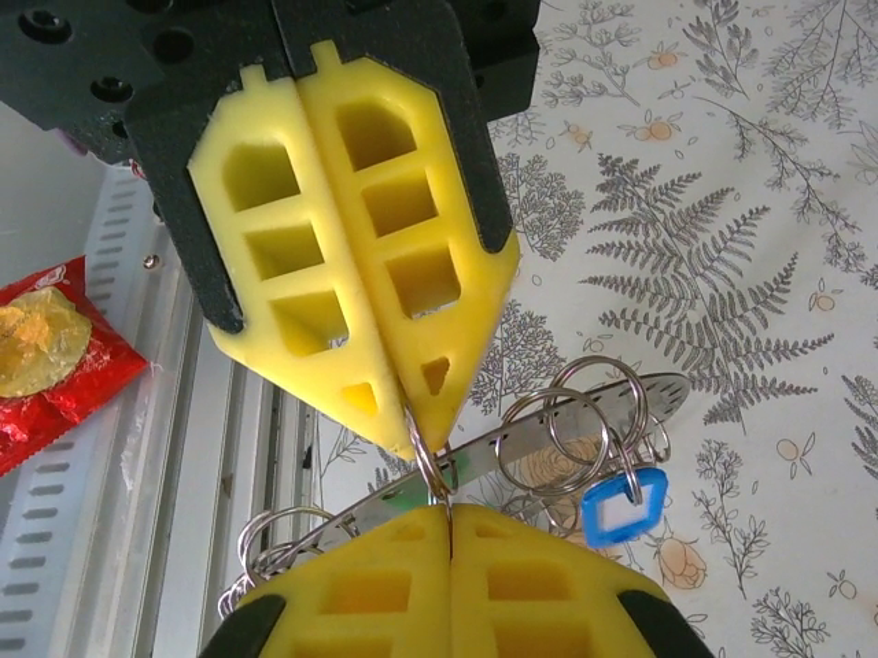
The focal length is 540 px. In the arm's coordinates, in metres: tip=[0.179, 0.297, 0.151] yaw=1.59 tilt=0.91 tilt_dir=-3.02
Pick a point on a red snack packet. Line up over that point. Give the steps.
Red snack packet: pixel (34, 418)
Spot straight below the gripper: (492, 568)
Error right in the image ≈ -0.216 m
Error up in the image ≈ 0.069 m
Image right, in the arm's axes = (cos(yaw), sin(yaw)) = (cos(1.59), sin(1.59)) = (-0.019, 1.000)
Image up, in the arm's axes = (-sin(yaw), cos(yaw)) = (-1.000, -0.019)
Move = error right × image right + error up × image up = -0.216 × (-0.019, 1.000) + 0.069 × (-1.000, -0.019) = (-0.065, -0.217) m
New position = tip + move = (0.179, 0.297) + (-0.065, -0.217) = (0.114, 0.080) m
Distance to move = √((-0.065)² + (-0.217)²) = 0.227 m
Lined up before moving (within 0.02 m)? 0.227 ≥ 0.02, so no
